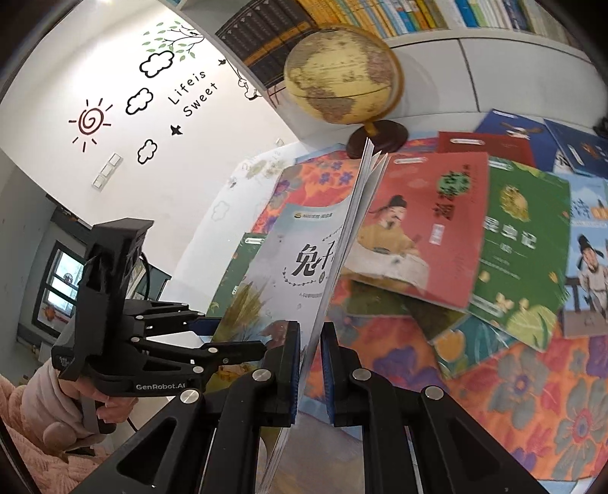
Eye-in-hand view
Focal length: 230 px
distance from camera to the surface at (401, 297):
0.24 m
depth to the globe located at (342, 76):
0.25 m
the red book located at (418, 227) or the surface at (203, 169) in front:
the red book located at (418, 227)
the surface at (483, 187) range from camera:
0.21 m
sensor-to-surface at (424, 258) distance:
0.23 m
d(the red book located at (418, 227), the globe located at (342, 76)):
0.24 m
